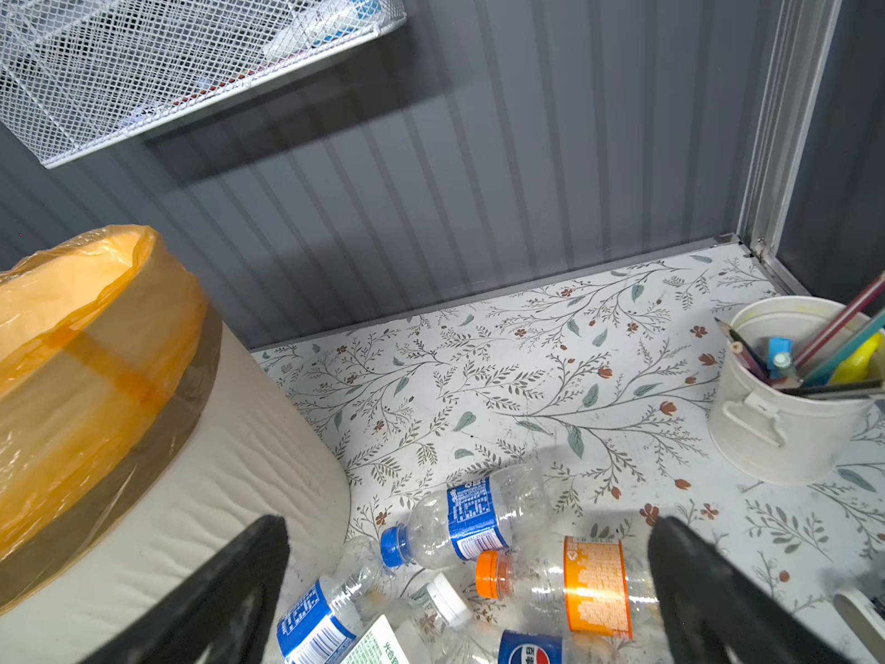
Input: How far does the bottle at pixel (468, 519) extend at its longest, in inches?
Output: 6 inches
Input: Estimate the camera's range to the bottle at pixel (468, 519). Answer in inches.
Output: 12 inches
